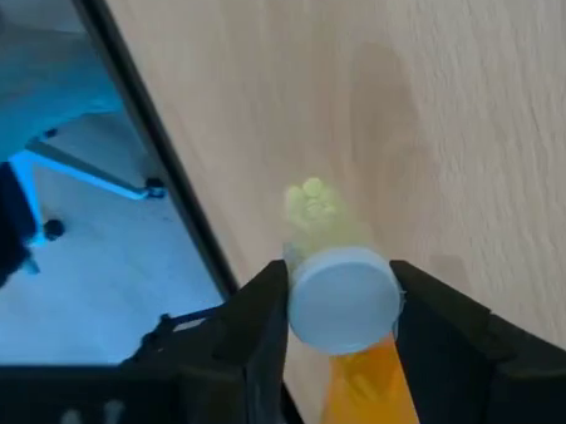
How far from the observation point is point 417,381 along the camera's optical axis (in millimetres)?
92

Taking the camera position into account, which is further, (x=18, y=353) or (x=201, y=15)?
(x=18, y=353)

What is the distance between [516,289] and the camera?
16.9cm

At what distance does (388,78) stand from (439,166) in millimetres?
40

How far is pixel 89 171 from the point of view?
1176 millimetres

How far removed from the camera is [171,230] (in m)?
1.25

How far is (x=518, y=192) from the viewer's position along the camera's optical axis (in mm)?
154

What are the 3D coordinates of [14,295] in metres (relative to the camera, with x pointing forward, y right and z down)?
(1.471, -0.934, 0.291)

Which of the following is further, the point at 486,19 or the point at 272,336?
the point at 486,19

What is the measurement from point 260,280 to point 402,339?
39 millimetres

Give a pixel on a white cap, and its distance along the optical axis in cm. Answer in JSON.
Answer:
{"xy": [344, 310], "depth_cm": 8.8}

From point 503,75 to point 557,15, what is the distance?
0.079 ft

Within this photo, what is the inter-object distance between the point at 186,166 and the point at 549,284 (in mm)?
163

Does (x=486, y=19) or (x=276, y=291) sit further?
(x=486, y=19)

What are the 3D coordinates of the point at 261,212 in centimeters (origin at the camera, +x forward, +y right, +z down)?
(18.2, -0.9, 0.0)

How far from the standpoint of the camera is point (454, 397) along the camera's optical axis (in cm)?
7.4

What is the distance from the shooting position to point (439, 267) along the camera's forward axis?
173 mm

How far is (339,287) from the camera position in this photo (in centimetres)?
8.6
